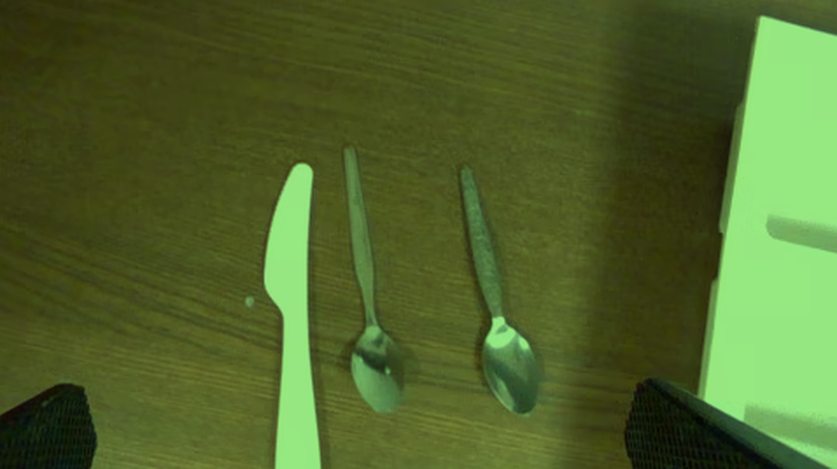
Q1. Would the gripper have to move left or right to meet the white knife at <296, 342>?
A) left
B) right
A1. A)

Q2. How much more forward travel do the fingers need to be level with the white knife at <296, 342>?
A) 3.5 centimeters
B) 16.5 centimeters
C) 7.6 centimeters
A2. B)

